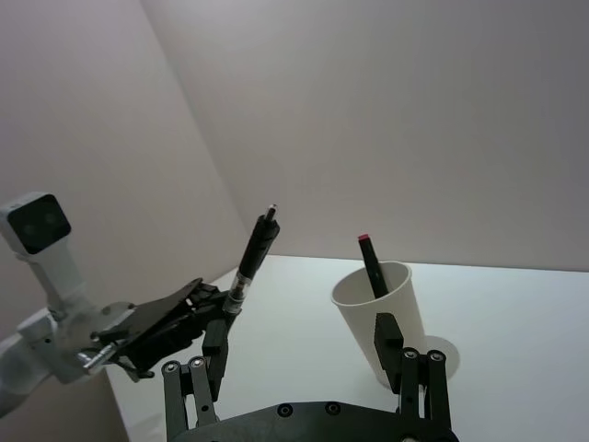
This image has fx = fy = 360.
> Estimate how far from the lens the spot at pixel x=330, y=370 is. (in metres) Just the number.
0.467
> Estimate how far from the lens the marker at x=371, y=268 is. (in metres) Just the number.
0.417
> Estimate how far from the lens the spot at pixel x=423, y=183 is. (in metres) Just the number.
0.569
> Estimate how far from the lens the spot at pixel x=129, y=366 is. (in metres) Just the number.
0.316
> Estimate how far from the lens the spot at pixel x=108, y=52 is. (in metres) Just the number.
0.879
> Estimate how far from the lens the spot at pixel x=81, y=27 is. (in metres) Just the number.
0.844
